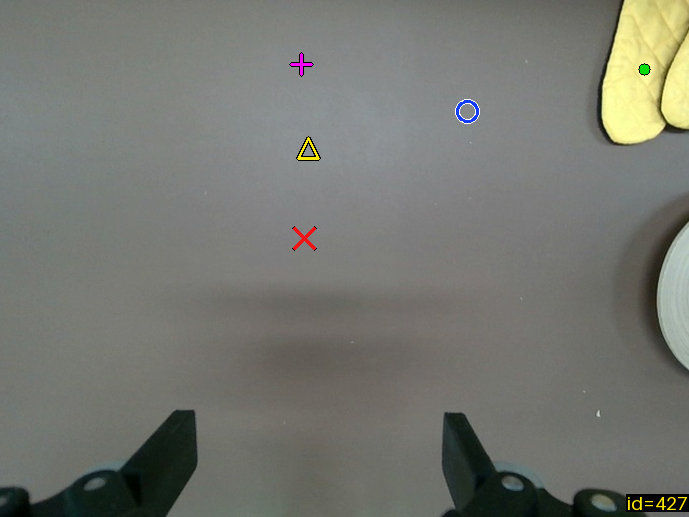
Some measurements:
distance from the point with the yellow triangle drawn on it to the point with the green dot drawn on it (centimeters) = 45.7
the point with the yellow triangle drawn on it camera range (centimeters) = 56.6
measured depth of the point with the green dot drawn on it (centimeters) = 54.7
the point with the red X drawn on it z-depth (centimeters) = 58.3
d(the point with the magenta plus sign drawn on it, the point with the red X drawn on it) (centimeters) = 23.1
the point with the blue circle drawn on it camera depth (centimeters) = 56.2
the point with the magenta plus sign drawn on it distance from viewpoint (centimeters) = 54.9
